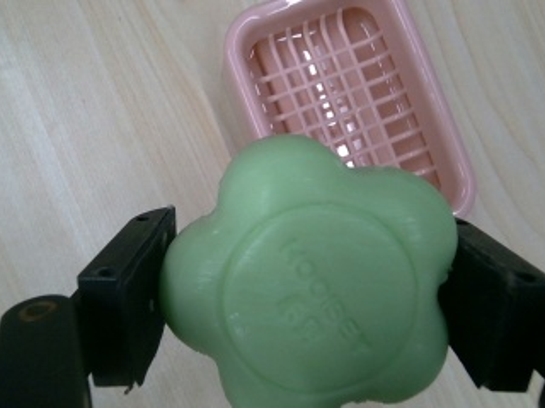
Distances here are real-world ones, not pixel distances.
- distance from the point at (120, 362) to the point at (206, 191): 12.5 cm
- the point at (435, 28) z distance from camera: 20.2 cm
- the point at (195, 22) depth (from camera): 18.8 cm
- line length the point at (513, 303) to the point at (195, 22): 18.4 cm
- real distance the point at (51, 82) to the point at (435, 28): 20.3 cm
